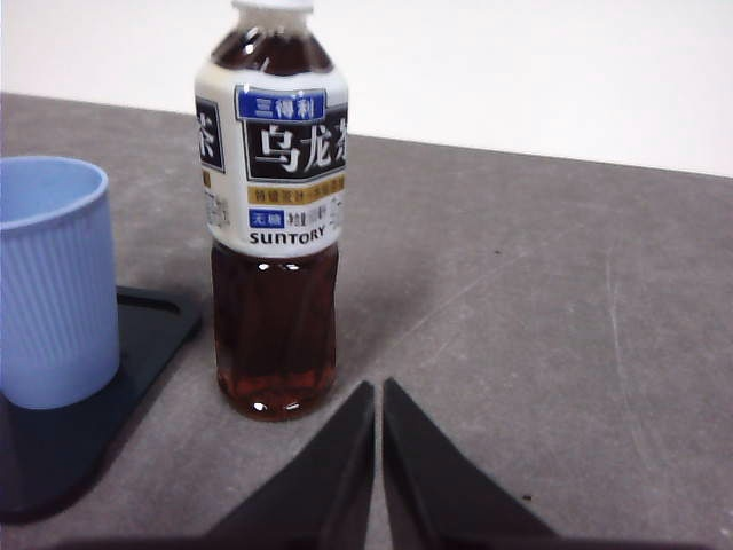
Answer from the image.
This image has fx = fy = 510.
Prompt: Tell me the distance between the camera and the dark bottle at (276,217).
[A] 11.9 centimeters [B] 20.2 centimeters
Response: B

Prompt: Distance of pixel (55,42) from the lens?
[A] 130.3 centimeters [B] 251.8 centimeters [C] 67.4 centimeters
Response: C

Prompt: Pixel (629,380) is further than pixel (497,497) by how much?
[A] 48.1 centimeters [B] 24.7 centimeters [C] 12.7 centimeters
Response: B

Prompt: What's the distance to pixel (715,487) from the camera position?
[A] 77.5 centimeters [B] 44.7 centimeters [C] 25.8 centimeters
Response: C

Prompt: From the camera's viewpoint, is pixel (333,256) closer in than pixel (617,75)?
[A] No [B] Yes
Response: B

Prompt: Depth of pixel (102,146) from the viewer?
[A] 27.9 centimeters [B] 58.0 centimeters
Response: B

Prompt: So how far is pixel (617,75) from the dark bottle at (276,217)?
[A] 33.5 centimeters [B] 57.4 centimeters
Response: B

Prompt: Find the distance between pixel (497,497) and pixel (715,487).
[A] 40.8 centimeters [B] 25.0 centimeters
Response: B

